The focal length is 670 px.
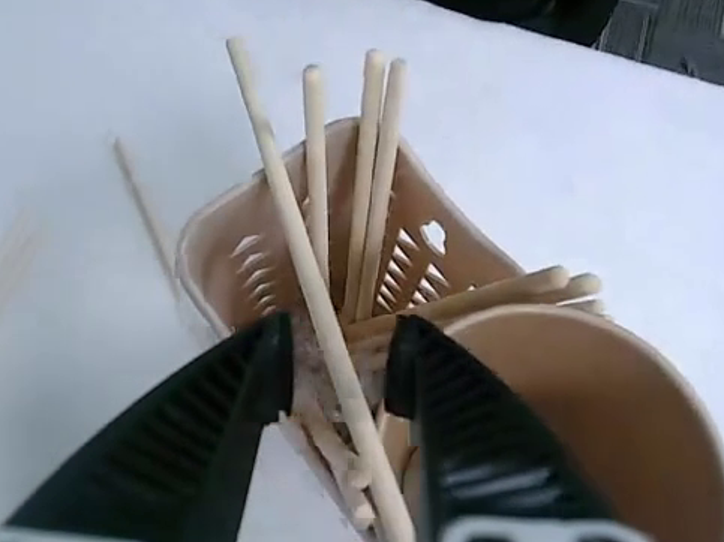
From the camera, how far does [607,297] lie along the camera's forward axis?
353 mm

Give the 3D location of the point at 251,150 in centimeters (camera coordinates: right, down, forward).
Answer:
(-6.2, -6.7, 37.2)

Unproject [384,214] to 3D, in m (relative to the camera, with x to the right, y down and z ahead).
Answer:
(0.007, -0.018, 0.212)

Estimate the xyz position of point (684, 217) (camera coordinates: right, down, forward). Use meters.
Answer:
(0.172, -0.029, 0.369)

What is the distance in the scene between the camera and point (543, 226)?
1.195 feet

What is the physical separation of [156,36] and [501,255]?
286mm

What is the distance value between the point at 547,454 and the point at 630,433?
0.290 feet

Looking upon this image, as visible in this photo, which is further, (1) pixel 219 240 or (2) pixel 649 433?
(1) pixel 219 240

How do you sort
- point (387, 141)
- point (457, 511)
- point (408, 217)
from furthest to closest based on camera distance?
point (408, 217)
point (387, 141)
point (457, 511)

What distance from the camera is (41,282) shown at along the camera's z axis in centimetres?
34.3

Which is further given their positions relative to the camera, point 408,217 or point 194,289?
point 408,217

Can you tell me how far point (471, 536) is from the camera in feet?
0.265

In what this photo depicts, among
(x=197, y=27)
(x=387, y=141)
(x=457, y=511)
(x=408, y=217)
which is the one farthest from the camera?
(x=197, y=27)

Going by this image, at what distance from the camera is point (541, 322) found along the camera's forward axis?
163 mm

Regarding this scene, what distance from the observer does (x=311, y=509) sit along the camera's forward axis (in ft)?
1.030

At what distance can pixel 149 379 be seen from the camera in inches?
12.97

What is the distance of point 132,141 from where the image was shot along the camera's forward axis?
1.216ft

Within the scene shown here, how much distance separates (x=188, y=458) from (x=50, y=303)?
0.914 ft

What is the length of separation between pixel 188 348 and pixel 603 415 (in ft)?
0.706

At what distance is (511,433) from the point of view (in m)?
0.103

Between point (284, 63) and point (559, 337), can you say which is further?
point (284, 63)

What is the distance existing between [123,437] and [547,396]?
0.413 feet

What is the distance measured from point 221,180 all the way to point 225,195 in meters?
0.186
